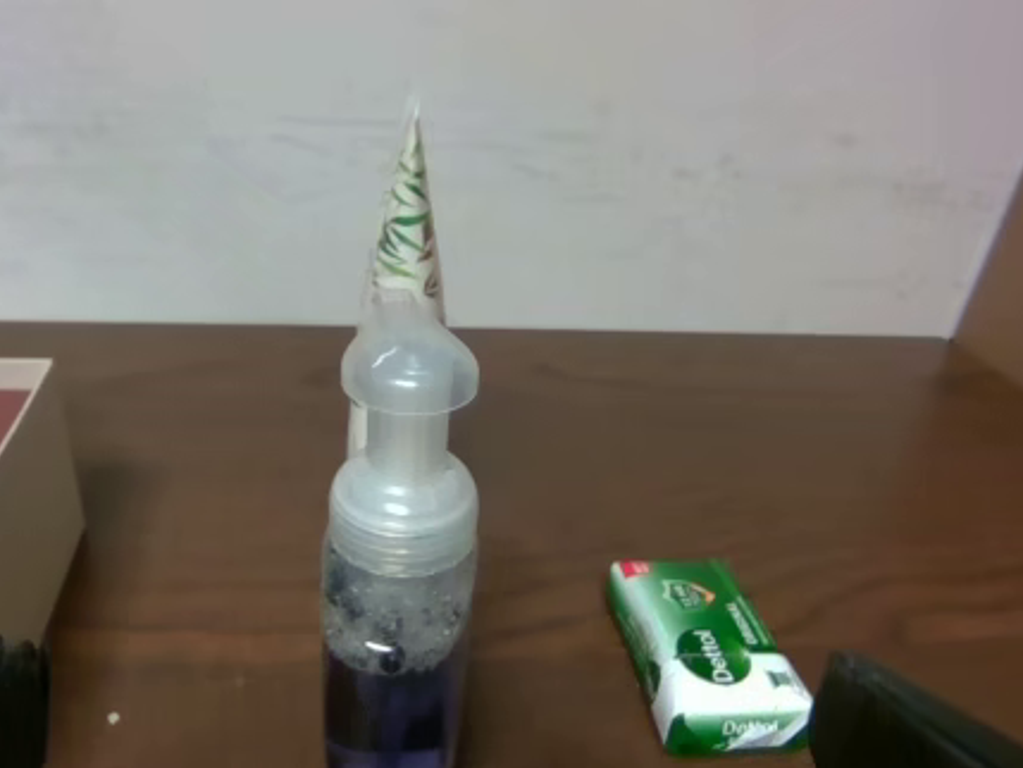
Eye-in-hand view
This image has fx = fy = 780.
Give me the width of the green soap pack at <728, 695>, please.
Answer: Around 5.4 centimeters, I'd say.
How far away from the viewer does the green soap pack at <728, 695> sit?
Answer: Its depth is about 28.2 centimeters.
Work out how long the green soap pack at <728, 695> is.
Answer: Probably 8.4 centimeters.
